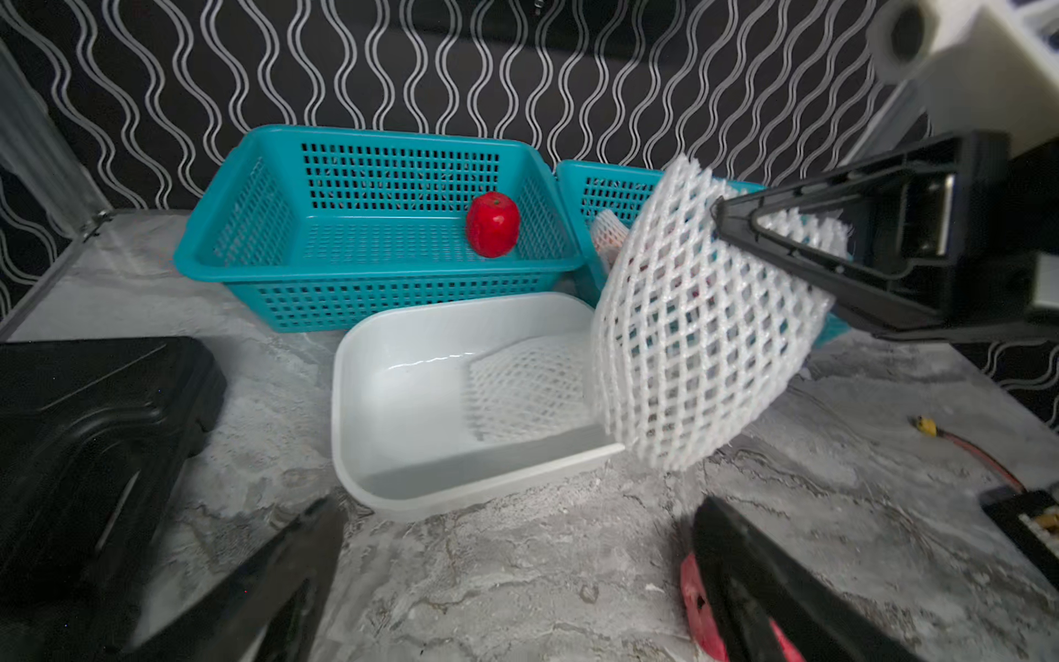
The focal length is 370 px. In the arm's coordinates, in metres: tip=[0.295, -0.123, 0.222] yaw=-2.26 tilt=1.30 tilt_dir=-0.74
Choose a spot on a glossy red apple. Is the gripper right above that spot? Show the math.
Glossy red apple: at (494, 222)
Going straight down, the gripper lands at: (463, 654)
Offset right in the picture ~ -0.008 m (measured parallel to the ground, though from here the point appears right of the landing spot)
Offset up in the picture ~ 0.378 m
Picture right, in the arm's axes = (cos(yaw), sin(yaw)) = (cos(-2.26), sin(-2.26)) = (-0.636, -0.772)
Picture up, in the arm's axes = (-sin(yaw), cos(yaw)) = (0.772, -0.636)
Move = offset right * picture right + offset up * picture up = -0.008 * (-0.636, -0.772) + 0.378 * (0.772, -0.636) = (0.297, -0.234) m
Target = tip + move = (0.295, -0.123) + (0.297, -0.234) = (0.592, -0.357) m
Length of the move = sqrt(0.297**2 + (-0.234)**2) = 0.378 m
Lined up (within 0.02 m)? 0.378 >= 0.02, so no
